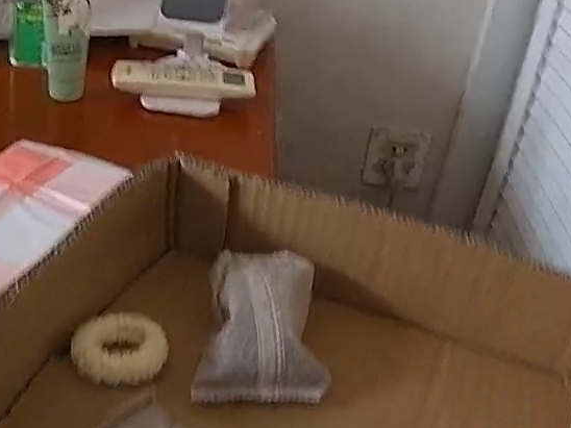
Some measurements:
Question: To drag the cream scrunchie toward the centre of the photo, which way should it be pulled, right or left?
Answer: right

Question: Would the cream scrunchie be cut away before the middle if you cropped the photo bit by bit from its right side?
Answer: no

